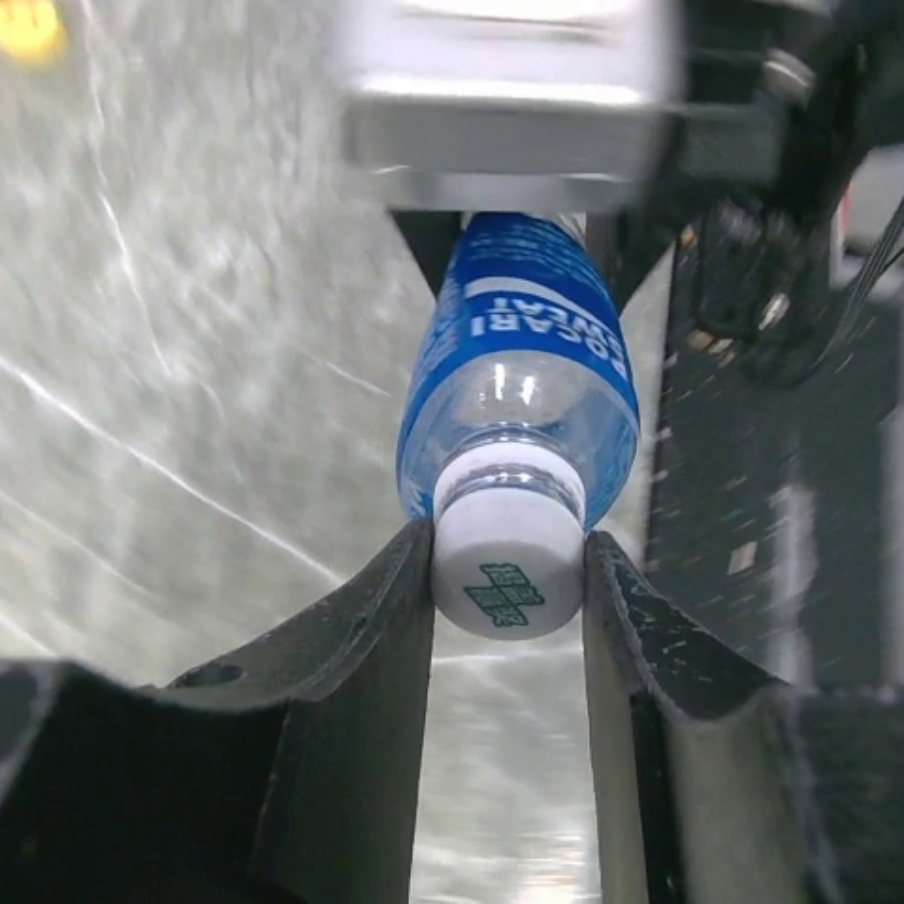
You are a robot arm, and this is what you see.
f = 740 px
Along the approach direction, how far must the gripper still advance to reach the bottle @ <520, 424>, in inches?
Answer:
0.7
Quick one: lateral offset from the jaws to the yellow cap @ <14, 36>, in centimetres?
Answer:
left 24.4
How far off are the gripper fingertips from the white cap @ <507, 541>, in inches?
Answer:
0.8
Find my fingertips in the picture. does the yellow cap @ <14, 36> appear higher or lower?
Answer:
higher
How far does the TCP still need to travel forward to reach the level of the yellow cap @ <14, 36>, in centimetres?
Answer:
28.1
